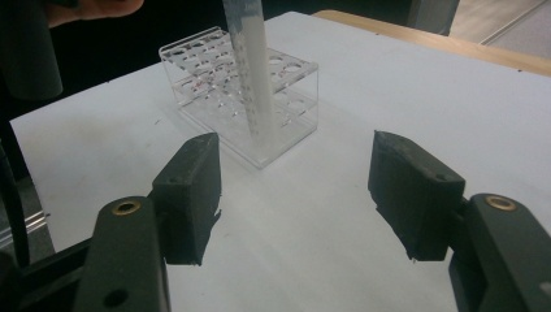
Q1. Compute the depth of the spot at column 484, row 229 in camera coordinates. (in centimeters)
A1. About 6.2 cm

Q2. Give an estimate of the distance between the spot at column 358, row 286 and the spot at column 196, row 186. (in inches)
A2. About 5.8 in

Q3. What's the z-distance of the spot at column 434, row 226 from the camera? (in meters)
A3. About 0.076 m

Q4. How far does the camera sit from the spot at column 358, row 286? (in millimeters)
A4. About 180 mm

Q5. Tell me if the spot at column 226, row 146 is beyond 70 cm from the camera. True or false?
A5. False

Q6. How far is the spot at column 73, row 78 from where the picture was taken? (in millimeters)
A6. About 692 mm

